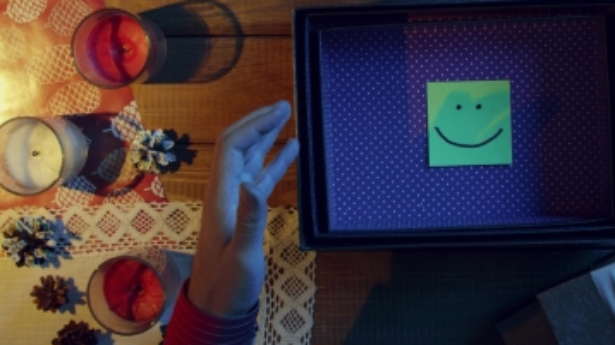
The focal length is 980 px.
the red candle in glass at (117, 48) width across (inches): 2.7
the green sticky note depth (inches): 33.2
the green sticky note aperture needed (inches): 2.9
real distance the glass candle holder at (35, 153) to the green sticky note at (469, 122) (inches): 15.1
